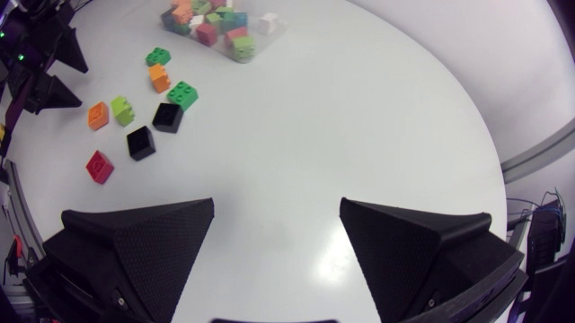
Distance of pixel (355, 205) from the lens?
Roughly 3.5 inches from the viewpoint.

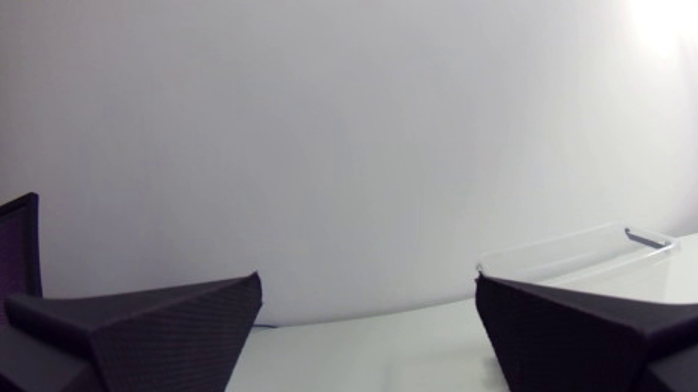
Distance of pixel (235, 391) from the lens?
Roughly 21.0 inches from the viewpoint.

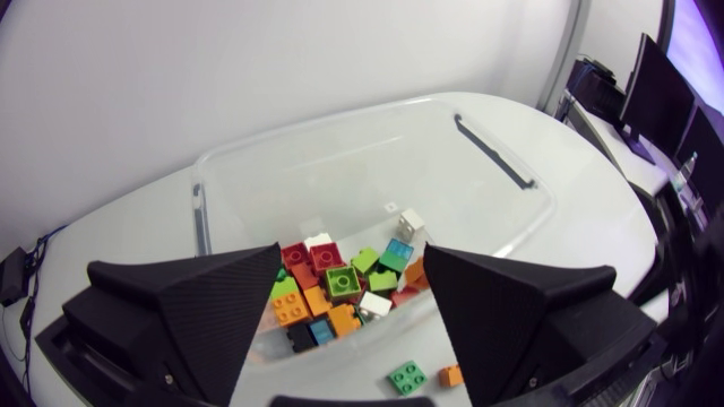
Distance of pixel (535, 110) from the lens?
Roughly 27.5 inches from the viewpoint.

